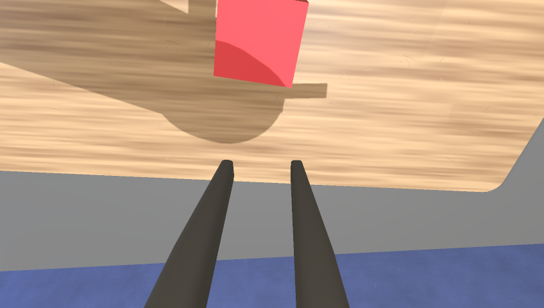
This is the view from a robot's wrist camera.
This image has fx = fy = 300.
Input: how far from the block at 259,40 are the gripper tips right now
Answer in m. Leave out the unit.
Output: 0.066
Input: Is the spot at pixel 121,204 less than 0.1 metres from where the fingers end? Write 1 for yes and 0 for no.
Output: 0
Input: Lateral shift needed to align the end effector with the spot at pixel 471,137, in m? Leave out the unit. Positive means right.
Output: +0.158
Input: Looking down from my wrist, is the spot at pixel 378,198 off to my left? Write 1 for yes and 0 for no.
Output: 0
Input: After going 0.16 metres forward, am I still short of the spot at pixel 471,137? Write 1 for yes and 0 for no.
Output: 0
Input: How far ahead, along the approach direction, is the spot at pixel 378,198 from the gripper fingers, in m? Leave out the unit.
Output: 0.081
